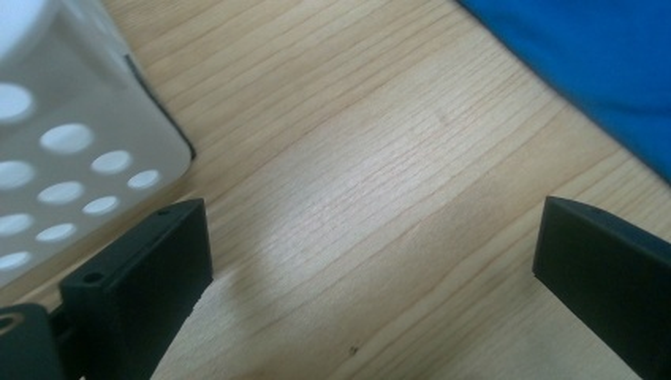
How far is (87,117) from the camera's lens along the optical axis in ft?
0.242

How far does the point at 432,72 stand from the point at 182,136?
95 millimetres

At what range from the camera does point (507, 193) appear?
116 mm

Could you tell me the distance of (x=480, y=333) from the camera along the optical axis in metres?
0.104

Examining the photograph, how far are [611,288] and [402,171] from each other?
0.066 metres

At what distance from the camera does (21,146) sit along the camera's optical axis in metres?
0.069

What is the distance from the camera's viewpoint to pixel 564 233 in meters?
0.080

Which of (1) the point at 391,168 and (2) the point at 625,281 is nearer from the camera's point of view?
(2) the point at 625,281

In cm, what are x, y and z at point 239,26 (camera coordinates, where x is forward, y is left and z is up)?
(14.0, 3.9, 6.7)

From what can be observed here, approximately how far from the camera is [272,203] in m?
0.118

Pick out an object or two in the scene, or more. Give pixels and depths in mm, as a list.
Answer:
- white basket (72, 149): 78 mm

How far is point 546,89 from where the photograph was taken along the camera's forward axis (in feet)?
0.418

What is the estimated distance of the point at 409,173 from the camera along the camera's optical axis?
0.392ft

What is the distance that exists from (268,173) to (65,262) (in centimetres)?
7.4

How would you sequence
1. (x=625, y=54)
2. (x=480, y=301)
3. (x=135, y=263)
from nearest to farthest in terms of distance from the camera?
1. (x=135, y=263)
2. (x=480, y=301)
3. (x=625, y=54)

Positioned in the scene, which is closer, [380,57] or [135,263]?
[135,263]

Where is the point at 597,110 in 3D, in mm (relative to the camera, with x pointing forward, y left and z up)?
(123, -95, 29)

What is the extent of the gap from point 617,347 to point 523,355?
37 mm
